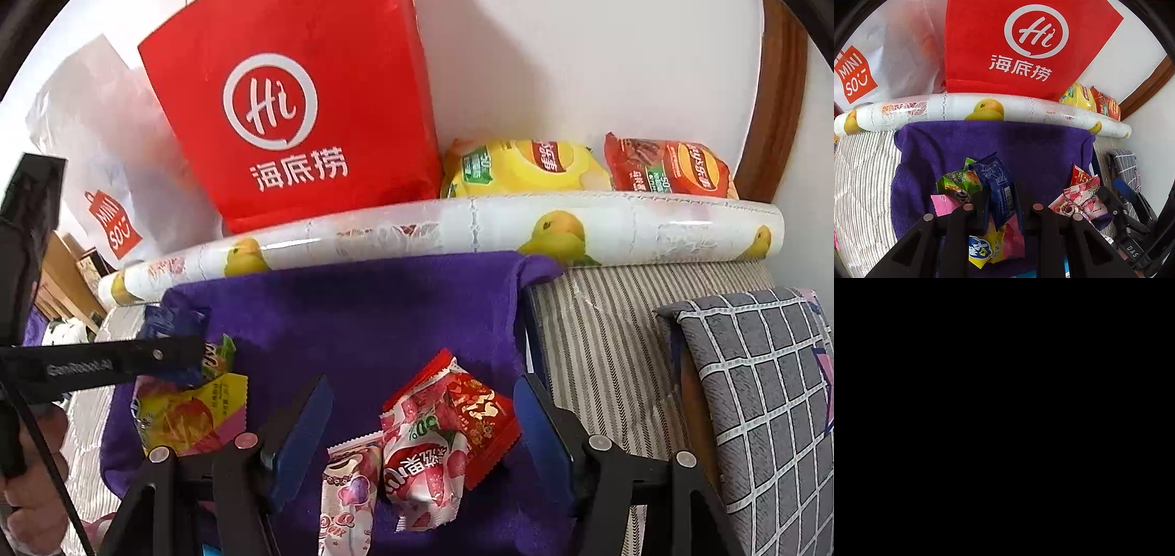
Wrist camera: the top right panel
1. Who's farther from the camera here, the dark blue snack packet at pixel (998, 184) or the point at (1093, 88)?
The point at (1093, 88) lies farther out.
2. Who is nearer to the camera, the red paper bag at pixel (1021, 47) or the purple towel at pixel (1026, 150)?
The red paper bag is closer.
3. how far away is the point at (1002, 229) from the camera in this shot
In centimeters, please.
10.2 cm, roughly.
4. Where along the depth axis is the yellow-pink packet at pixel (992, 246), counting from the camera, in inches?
The camera is 3.5 in from the yellow-pink packet at pixel (992, 246).
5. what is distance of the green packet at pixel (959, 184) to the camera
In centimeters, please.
Around 11.8 cm.
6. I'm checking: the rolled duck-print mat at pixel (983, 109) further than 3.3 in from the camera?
Yes.
